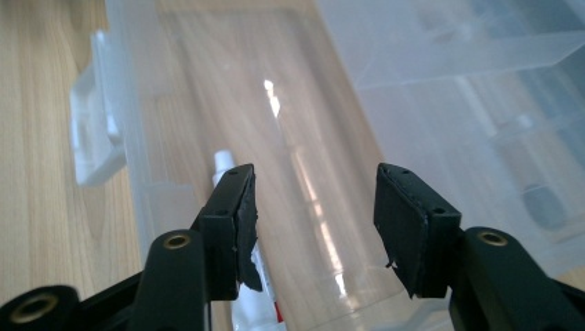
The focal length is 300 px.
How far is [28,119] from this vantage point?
0.223 m

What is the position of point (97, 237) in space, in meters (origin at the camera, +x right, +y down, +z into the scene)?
(-0.133, 0.049, 0.203)

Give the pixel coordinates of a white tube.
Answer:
(224, 166)

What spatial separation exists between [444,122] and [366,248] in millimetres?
164

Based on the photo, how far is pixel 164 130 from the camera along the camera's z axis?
243mm

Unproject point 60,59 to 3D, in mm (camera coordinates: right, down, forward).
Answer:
(-193, -88, 247)

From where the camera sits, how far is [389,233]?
88 millimetres

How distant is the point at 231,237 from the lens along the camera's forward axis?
70 mm

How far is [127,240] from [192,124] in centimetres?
10.1

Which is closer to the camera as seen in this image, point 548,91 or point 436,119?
point 436,119

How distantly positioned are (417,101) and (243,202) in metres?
0.284

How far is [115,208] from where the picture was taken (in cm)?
21.3

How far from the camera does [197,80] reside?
26.8 centimetres

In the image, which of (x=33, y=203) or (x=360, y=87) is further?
(x=360, y=87)

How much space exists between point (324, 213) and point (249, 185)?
165 millimetres

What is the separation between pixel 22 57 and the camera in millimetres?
241

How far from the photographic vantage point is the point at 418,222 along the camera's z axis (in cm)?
7.1

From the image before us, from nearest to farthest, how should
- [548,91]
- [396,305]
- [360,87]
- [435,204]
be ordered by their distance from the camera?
[435,204], [396,305], [360,87], [548,91]
